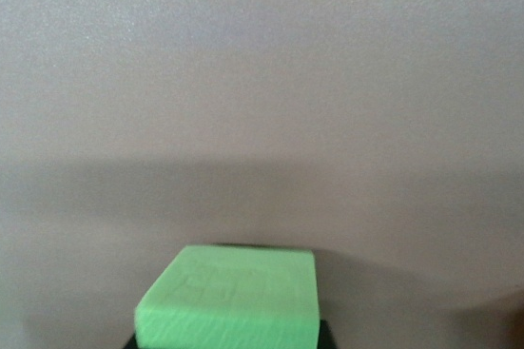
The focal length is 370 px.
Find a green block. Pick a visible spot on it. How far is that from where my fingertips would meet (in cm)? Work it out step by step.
Where the fingertips would meet: pixel (235, 346), depth ≈ 16.4 cm
Green block: pixel (227, 321), depth ≈ 11.8 cm
Forward = object depth - fingertip depth = 11.8 - 16.4 = -4.6 cm
Right of the fingertips ≈ 0.0 cm
Down from the fingertips ≈ -2.6 cm
Total distance = sqrt(forward^2 + right^2 + down^2) = sqrt((-4.6)^2 + 0.0^2 + (-2.6)^2) = 5.3 cm
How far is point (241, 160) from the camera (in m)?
0.172
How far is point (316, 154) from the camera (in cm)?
16.6
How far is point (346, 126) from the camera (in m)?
0.160
